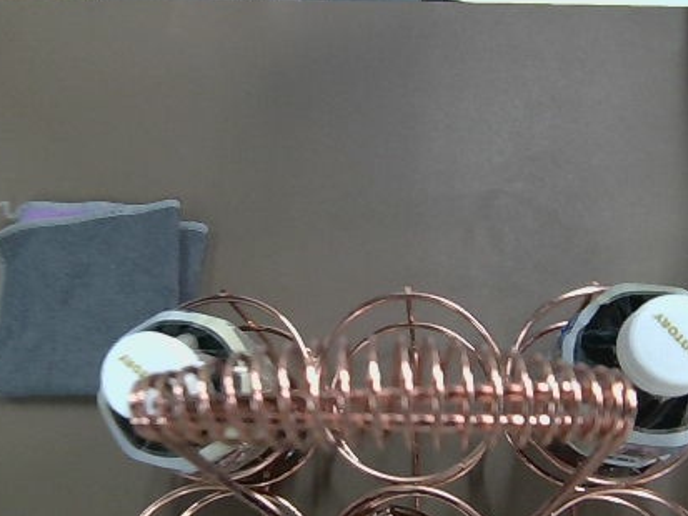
farther from viewpoint pixel (x=125, y=347) vs pixel (x=14, y=82): pixel (x=14, y=82)
farther from viewpoint pixel (x=137, y=89) vs pixel (x=563, y=295): pixel (x=137, y=89)
range to pixel (x=402, y=247) (meters): 0.485
depth of pixel (x=498, y=195) (meters): 0.490
pixel (x=687, y=172) distance from lens (meters): 0.482
spatial distance pixel (x=563, y=295) to pixel (x=14, y=82) (meters): 0.404
d(pixel (x=137, y=89), pixel (x=498, y=195)) (meters): 0.258
